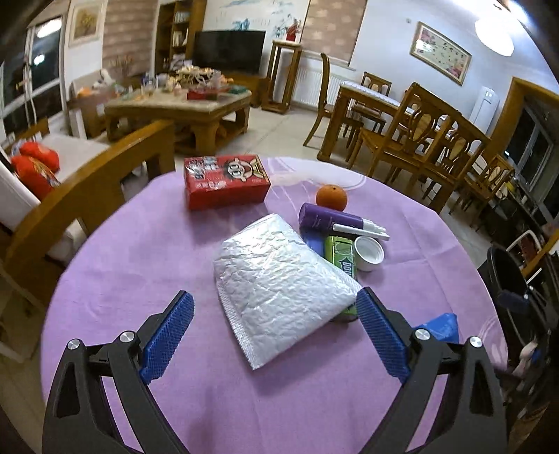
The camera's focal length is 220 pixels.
A gripper closing on the silver padded envelope needs an opening of about 8.3 centimeters.
Depth-wise, of the silver padded envelope and the red box at (226, 182), the nearer is the silver padded envelope.
The Euclidean distance from the purple-clothed table at (146, 250) to the white cap at (369, 248) measures 21.9 centimeters.
distance from the green box at (339, 252) to the cluttered coffee table at (181, 101) is roughly 171.7 centimeters
